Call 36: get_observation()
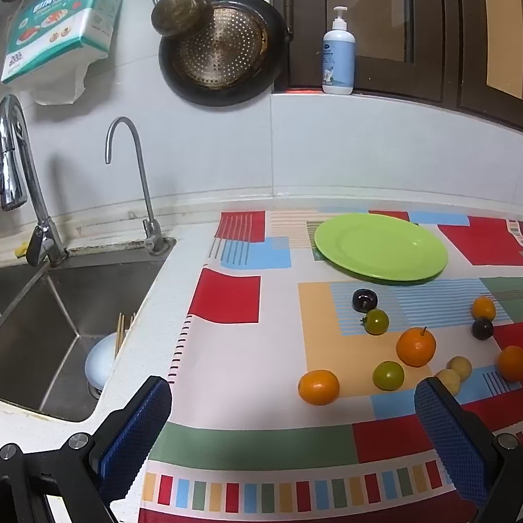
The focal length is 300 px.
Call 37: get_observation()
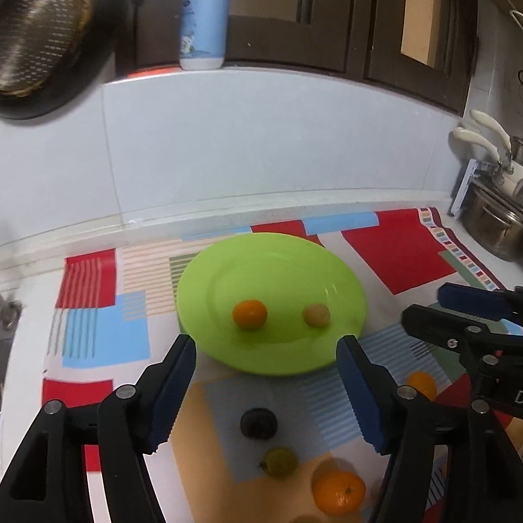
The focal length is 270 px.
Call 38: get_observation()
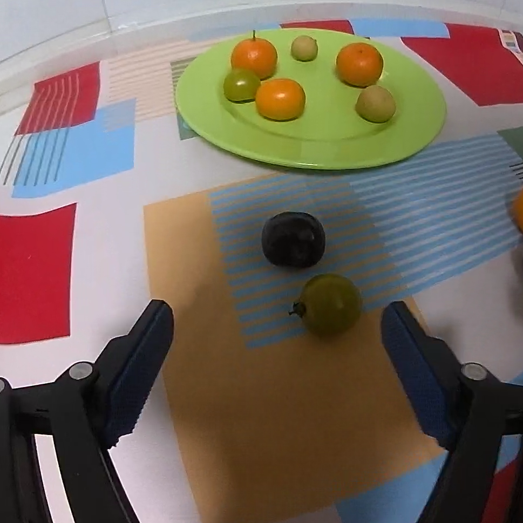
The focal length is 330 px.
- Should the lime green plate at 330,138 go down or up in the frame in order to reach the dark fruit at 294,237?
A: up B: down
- B
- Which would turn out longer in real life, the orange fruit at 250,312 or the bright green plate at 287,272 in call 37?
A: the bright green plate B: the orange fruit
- A
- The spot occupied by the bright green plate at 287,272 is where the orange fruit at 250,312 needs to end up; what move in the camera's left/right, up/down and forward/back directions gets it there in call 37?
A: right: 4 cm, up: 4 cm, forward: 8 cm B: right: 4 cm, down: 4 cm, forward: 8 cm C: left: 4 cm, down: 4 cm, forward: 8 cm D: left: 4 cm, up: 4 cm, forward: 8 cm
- A
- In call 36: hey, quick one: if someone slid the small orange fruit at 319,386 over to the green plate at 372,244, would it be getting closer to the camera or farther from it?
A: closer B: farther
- B
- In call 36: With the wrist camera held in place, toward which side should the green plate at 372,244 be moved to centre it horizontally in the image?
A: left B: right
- A
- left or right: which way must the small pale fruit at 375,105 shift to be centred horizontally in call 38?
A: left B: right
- A
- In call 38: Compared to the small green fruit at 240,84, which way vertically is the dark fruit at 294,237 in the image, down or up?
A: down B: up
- A
